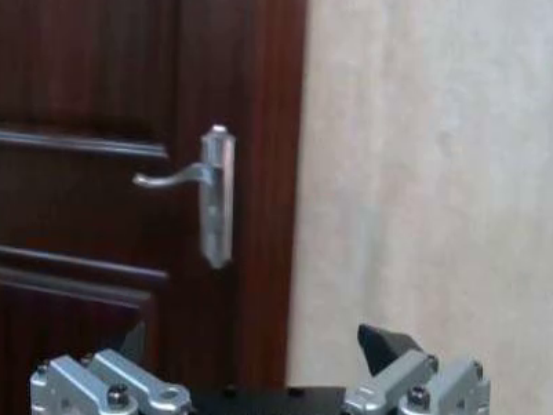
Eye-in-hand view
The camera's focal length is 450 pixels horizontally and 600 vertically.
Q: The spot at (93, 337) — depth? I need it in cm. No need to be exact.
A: About 68 cm.
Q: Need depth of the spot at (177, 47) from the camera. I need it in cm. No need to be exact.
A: That's 61 cm.
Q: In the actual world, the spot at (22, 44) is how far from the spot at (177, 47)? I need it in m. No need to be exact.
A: Best guess: 0.25 m.
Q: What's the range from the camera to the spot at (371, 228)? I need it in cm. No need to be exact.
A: Close to 52 cm.
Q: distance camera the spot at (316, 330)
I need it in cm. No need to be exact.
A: Looks like 54 cm.
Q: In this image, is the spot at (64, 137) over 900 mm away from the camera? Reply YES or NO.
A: NO
